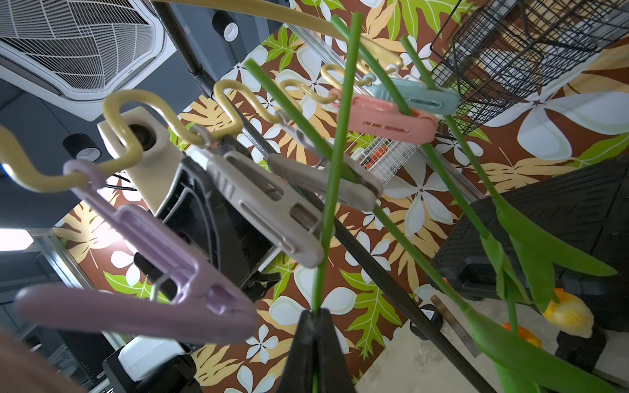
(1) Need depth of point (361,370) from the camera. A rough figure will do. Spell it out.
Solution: sixty-five centimetres
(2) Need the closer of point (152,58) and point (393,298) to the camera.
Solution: point (393,298)
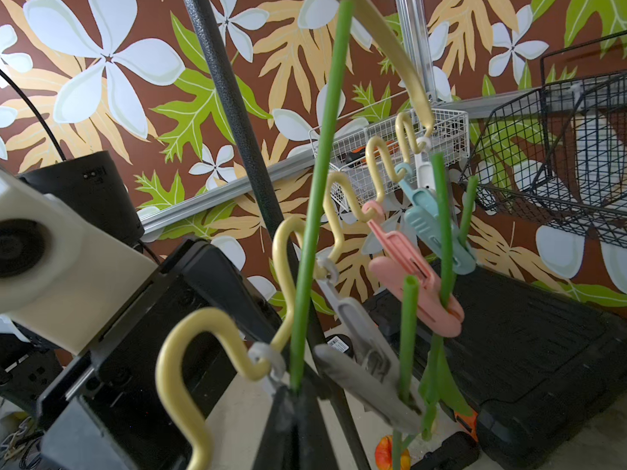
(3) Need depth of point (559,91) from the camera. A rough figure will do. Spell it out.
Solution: forty centimetres
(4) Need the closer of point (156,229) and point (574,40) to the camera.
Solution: point (574,40)
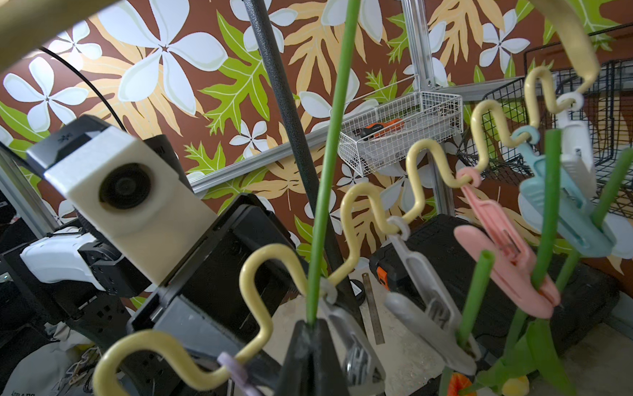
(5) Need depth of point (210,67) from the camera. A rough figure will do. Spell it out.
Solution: fifty-six centimetres
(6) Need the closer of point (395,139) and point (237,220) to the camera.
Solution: point (237,220)
